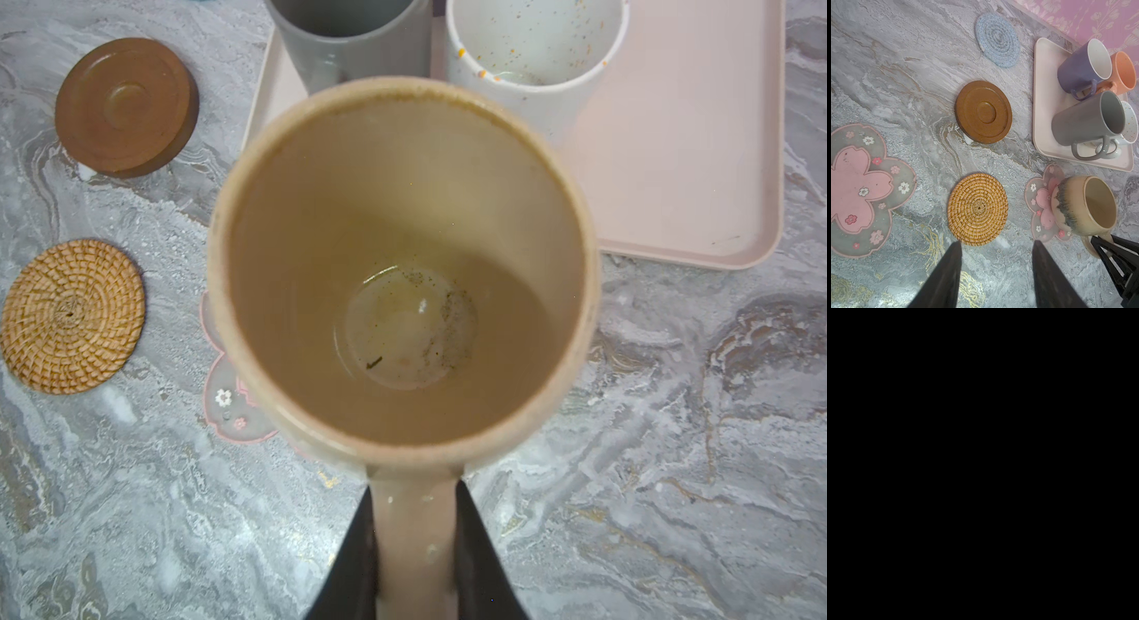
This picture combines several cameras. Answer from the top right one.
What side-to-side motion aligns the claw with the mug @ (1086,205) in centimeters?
The left/right displacement of the mug @ (1086,205) relative to the tool tip is 14.5 centimetres right.
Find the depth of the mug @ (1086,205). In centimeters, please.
The camera depth at the mug @ (1086,205) is 27.8 centimetres.
